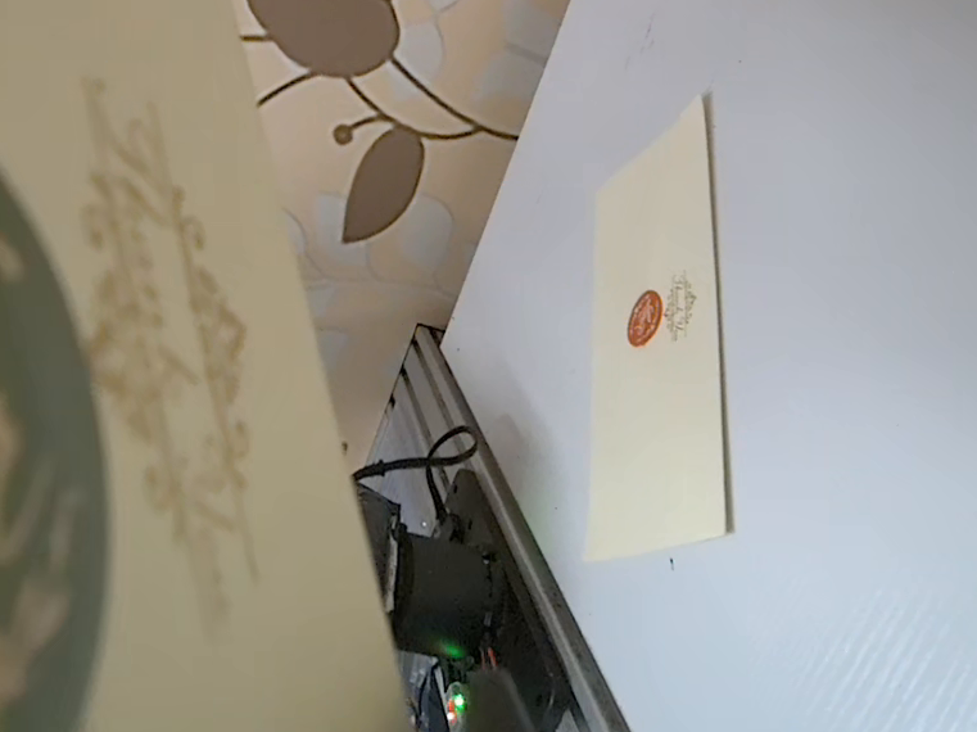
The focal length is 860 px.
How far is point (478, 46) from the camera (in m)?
0.762
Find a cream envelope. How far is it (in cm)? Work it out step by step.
Pixel: (655, 269)
Opposite edges: (657, 140), (657, 549)
Size in the image = 549 - 140 = 409 px
Real size ~ 21.3 cm
Depth = focal length * real size / size in the image = 860 * 21.3 / 409 = 44.8 cm
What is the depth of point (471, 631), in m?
0.503
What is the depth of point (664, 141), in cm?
49.8
